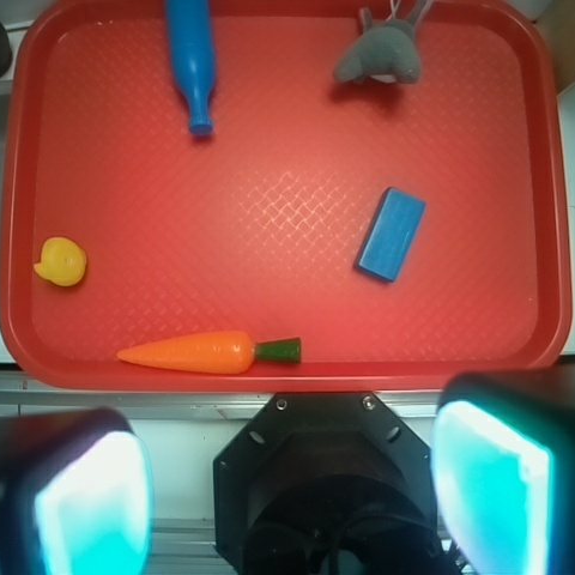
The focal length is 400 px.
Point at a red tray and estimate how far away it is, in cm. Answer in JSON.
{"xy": [280, 240], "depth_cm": 27.3}
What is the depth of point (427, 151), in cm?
27.8
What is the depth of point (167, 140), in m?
0.275
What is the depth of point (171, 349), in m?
0.250
